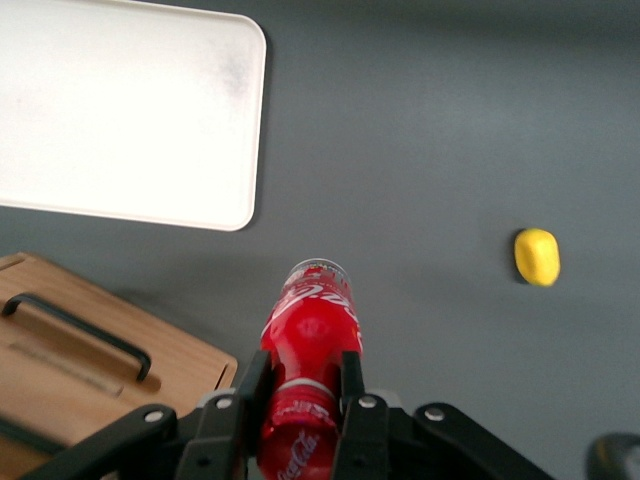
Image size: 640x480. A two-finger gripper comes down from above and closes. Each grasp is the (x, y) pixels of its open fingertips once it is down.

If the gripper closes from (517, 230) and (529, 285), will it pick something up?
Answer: Yes

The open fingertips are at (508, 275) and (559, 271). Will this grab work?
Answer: Yes

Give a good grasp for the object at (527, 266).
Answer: [[532, 285], [549, 226]]

